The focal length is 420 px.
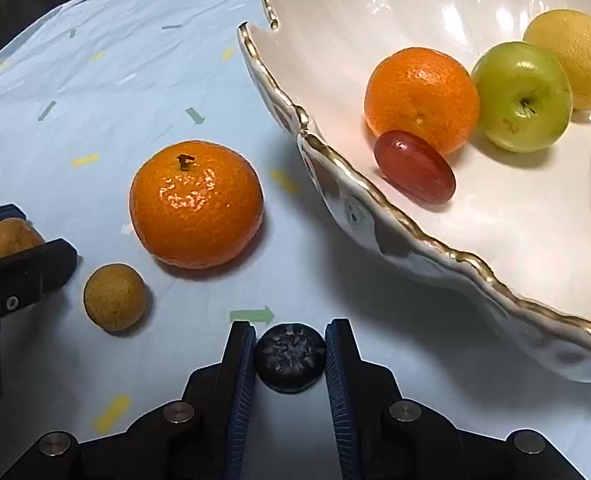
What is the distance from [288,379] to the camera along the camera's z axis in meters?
0.115

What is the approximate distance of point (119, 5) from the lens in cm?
30.0

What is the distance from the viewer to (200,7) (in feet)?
0.927

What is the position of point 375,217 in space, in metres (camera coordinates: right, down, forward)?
(0.015, -0.004, 0.078)

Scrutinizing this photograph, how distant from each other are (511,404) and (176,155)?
135 millimetres

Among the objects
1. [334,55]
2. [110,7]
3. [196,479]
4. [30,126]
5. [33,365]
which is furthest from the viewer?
[110,7]

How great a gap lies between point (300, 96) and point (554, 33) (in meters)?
0.143

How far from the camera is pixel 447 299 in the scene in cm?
13.5

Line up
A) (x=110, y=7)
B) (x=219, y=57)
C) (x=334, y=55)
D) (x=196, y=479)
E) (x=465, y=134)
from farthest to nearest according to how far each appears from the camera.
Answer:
(x=110, y=7)
(x=219, y=57)
(x=334, y=55)
(x=465, y=134)
(x=196, y=479)

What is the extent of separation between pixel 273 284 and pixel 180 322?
0.034 m

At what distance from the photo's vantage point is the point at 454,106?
137 millimetres

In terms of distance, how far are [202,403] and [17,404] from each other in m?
0.083

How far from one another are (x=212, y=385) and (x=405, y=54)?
0.131m

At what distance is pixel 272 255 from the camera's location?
0.149 meters

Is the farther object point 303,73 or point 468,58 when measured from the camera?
point 468,58

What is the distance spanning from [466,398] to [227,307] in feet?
0.273

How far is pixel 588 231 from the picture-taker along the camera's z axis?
139 mm

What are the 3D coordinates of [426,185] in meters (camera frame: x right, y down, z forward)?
(0.045, -0.019, 0.138)

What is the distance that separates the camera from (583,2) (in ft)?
0.637

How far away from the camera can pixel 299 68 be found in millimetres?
143

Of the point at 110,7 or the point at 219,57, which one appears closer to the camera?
the point at 219,57

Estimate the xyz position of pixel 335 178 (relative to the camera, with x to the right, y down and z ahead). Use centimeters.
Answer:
(0.8, -1.2, 7.8)

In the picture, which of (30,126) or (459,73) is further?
(30,126)
